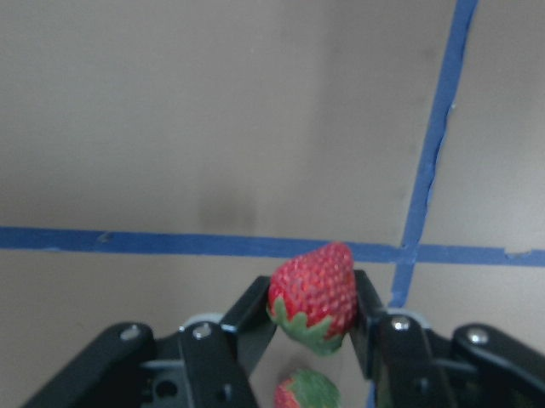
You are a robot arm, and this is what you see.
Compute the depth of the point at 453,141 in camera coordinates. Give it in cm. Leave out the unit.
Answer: 17.0
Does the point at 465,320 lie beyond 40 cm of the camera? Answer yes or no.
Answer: No.
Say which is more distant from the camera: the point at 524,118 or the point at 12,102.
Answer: point at 524,118
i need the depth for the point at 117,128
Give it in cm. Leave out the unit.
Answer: 14.2
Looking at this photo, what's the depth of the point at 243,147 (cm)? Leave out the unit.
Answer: 15.3
